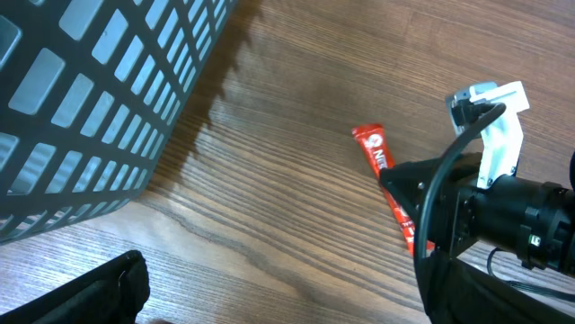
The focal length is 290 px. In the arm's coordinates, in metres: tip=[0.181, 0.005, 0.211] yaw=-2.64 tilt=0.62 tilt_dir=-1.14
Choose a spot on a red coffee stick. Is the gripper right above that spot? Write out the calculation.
Red coffee stick: pixel (368, 133)
Spot straight below the gripper: (276, 226)
Gap right in the picture ~ 0.102 m
Gap up in the picture ~ 0.104 m
Picture right, in the arm's axes = (cos(yaw), sin(yaw)) = (cos(-2.64), sin(-2.64)) = (-0.877, -0.481)
Picture up, in the arm's axes = (-sin(yaw), cos(yaw)) = (0.481, -0.877)
Move = gap right * picture right + gap up * picture up = 0.102 * (-0.877, -0.481) + 0.104 * (0.481, -0.877) = (-0.039, -0.140) m
New position = tip + move = (0.181, 0.005) + (-0.039, -0.140) = (0.142, -0.135) m
Length of the move = sqrt((-0.039)**2 + (-0.140)**2) = 0.145 m
Lined up (within 0.02 m)? 0.145 >= 0.02, so no
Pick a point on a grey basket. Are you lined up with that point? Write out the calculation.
Grey basket: pixel (102, 58)
Spot straight below the gripper: (276, 226)
Gap right in the picture ~ -0.093 m
Gap up in the picture ~ 0.094 m
Picture right, in the arm's axes = (cos(yaw), sin(yaw)) = (cos(-2.64), sin(-2.64)) = (-0.877, -0.481)
Picture up, in the arm's axes = (-sin(yaw), cos(yaw)) = (0.481, -0.877)
Move = gap right * picture right + gap up * picture up = -0.093 * (-0.877, -0.481) + 0.094 * (0.481, -0.877) = (0.127, -0.038) m
New position = tip + move = (0.181, 0.005) + (0.127, -0.038) = (0.308, -0.033) m
Length of the move = sqrt(0.127**2 + (-0.038)**2) = 0.133 m
Lined up (within 0.02 m)? 0.133 >= 0.02, so no
